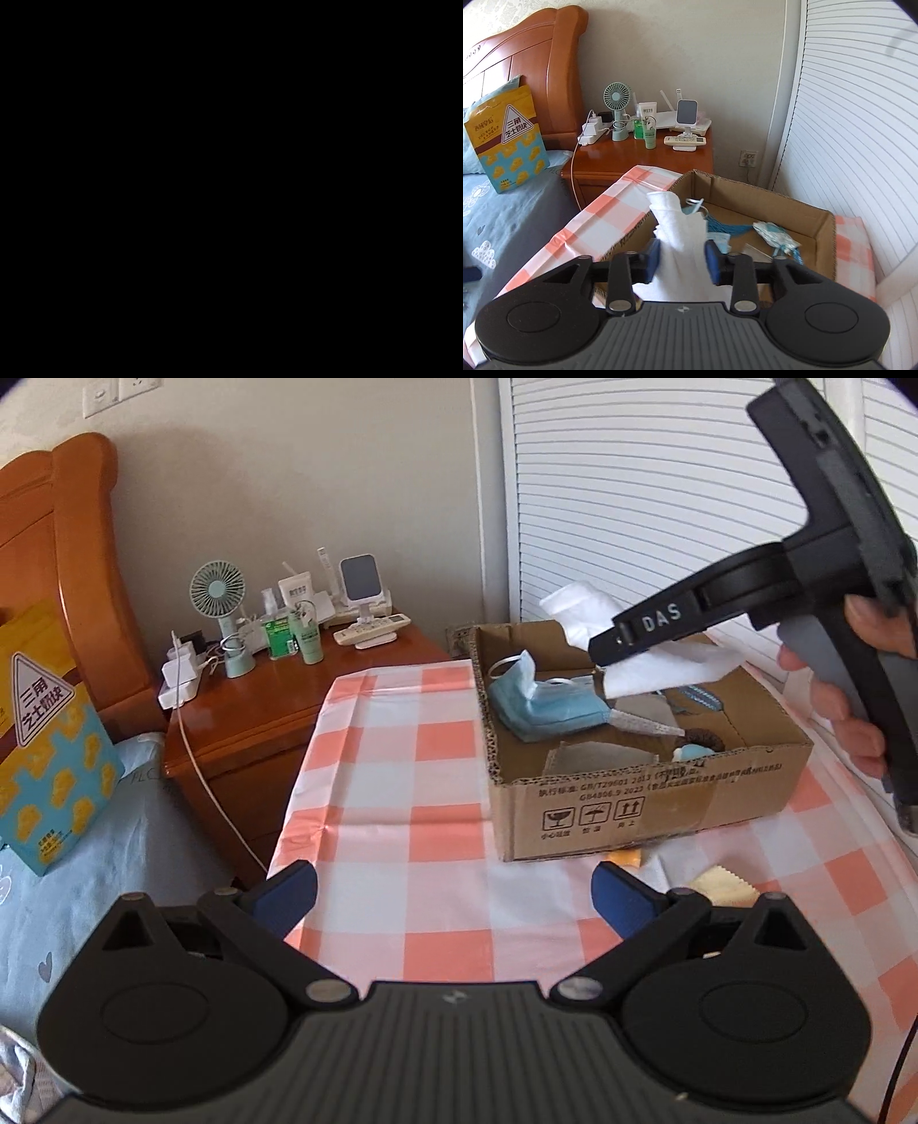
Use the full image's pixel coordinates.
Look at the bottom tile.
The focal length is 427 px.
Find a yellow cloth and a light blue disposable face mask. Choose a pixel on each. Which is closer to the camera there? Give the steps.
Yellow cloth: at (720, 887), depth ≈ 23.8 cm
Light blue disposable face mask: at (539, 707), depth ≈ 33.5 cm
Depths: 23.8 < 33.5
Answer: yellow cloth
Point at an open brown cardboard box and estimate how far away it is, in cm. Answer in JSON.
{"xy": [648, 779], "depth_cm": 24.7}
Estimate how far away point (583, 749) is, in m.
0.328
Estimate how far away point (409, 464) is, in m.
0.794
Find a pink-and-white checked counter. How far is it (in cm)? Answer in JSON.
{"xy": [402, 779], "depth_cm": 36.7}
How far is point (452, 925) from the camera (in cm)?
26.1
